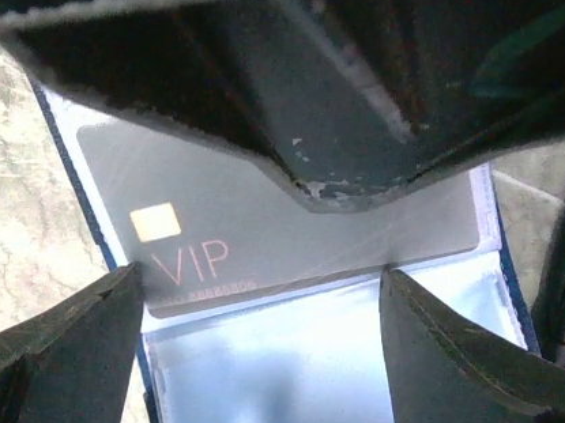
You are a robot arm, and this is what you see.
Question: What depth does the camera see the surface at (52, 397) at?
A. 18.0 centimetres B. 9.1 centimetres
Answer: B. 9.1 centimetres

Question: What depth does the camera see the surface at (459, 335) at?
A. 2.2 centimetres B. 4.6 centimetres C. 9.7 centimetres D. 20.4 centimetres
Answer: C. 9.7 centimetres

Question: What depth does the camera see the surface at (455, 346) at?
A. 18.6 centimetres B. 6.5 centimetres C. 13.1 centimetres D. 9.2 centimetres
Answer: D. 9.2 centimetres

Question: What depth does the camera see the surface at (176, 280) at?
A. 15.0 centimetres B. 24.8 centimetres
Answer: A. 15.0 centimetres

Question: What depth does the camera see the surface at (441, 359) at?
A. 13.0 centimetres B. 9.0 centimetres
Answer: B. 9.0 centimetres

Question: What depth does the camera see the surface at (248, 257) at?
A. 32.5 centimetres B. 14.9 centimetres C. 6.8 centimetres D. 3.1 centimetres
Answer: B. 14.9 centimetres

